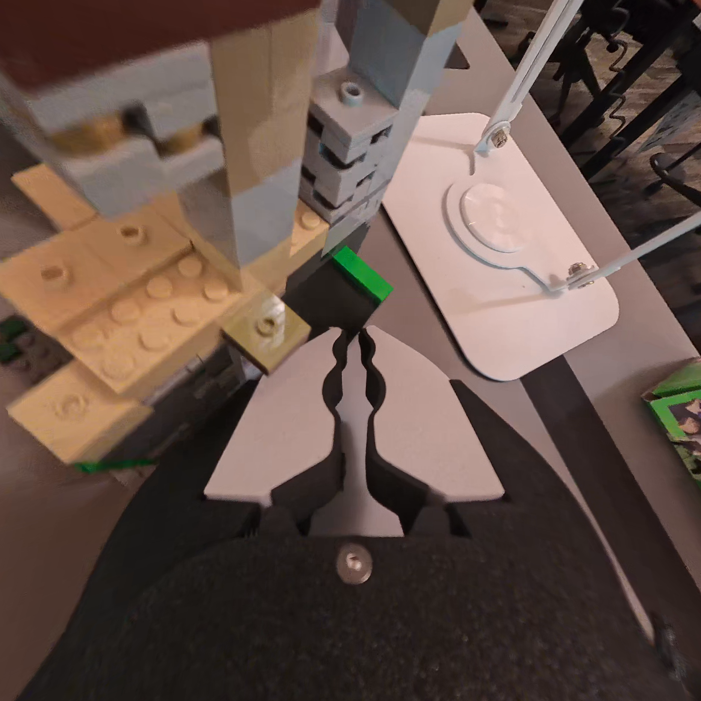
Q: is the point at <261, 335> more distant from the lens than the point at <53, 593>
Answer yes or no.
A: No
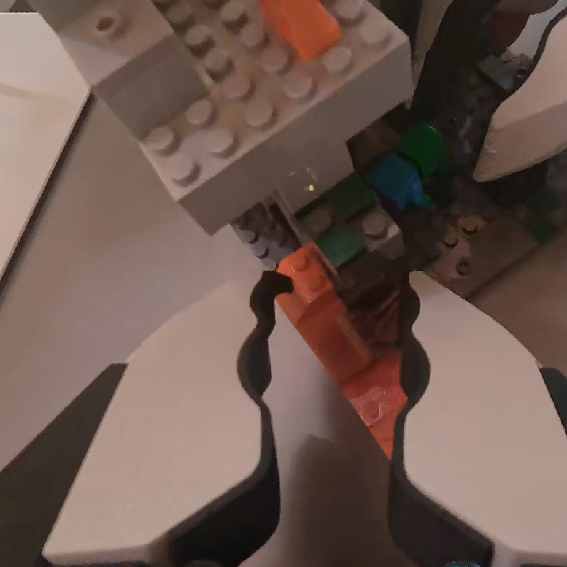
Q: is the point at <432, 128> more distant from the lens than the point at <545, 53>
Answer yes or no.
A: Yes
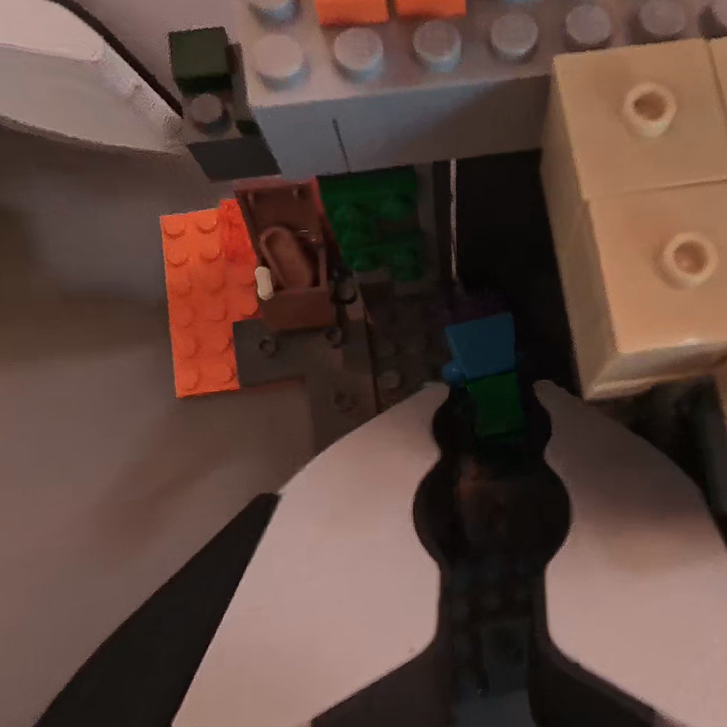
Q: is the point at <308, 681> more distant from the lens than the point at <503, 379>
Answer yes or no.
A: No
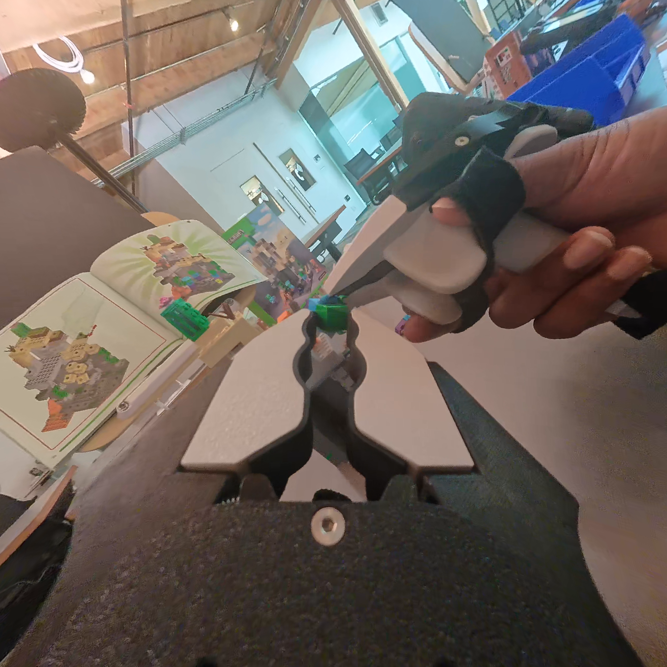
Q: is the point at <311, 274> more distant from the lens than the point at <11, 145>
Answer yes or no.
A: No
